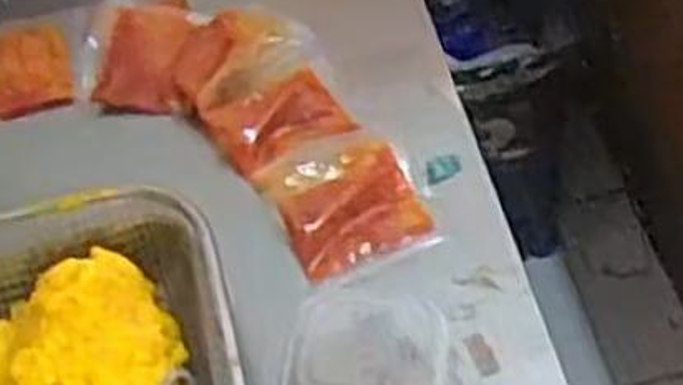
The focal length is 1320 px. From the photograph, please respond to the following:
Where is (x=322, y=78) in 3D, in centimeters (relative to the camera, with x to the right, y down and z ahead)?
(-1.1, -6.7, 78.7)

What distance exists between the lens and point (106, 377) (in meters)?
0.61

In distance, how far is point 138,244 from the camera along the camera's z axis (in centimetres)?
67.7

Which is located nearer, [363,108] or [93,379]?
[93,379]

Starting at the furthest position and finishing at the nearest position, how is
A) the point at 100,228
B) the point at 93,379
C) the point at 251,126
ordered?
the point at 251,126, the point at 100,228, the point at 93,379

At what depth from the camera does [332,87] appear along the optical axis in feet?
2.59

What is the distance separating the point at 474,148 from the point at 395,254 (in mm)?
101

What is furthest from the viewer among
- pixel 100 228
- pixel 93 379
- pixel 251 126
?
pixel 251 126

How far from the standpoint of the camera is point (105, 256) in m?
0.67

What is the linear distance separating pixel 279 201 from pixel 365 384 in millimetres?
146

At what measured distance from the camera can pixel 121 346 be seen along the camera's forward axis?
2.057 feet

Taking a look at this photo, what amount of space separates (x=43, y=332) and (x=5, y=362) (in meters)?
0.02

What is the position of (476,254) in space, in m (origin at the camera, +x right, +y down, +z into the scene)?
(0.071, 0.033, 0.702)

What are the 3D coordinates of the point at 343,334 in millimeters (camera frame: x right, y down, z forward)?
(1, 67, 626)

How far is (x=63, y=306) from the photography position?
64.5 centimetres

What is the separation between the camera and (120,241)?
677 mm

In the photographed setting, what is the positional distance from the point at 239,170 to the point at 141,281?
113 millimetres

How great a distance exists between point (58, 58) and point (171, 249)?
0.594 ft

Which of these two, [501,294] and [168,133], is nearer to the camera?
[501,294]

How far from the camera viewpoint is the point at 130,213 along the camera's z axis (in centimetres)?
67.0

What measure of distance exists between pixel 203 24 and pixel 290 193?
152 millimetres

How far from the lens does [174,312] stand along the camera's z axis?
0.67 m
